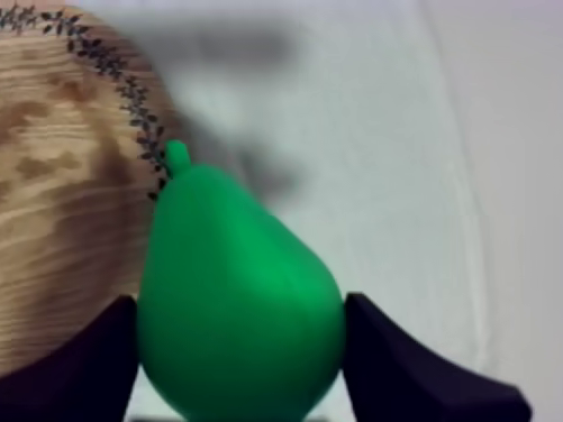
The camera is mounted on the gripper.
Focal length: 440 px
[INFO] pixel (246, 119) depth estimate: 12.2 in
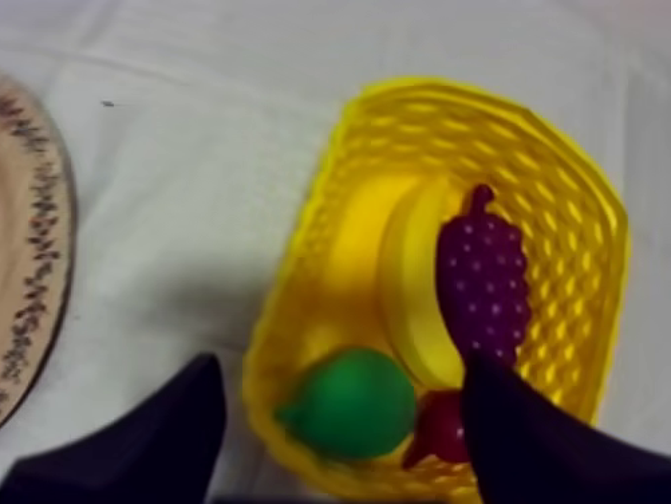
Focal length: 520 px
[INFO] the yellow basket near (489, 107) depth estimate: 10.6 in
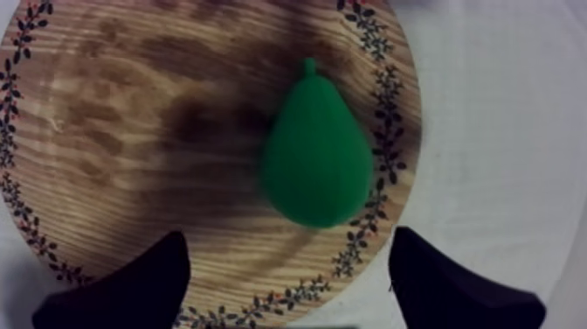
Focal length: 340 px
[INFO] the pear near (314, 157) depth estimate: 6.5 in
